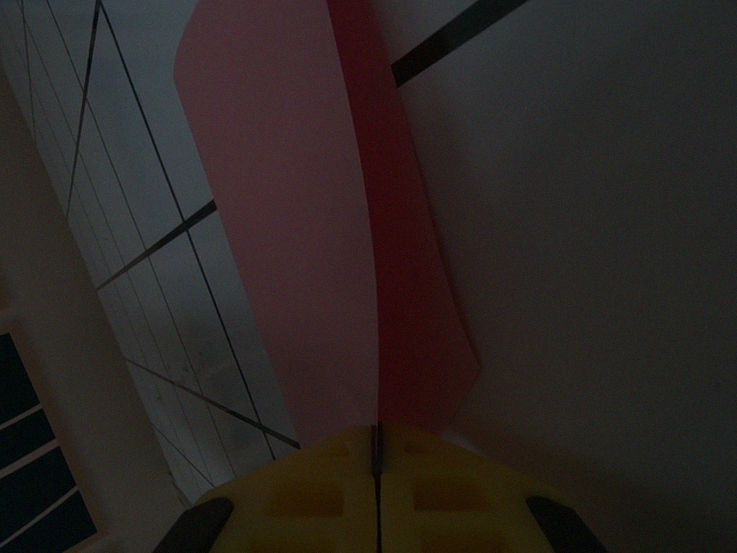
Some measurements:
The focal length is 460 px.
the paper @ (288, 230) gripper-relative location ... left 2cm, up 3cm, forward 5cm
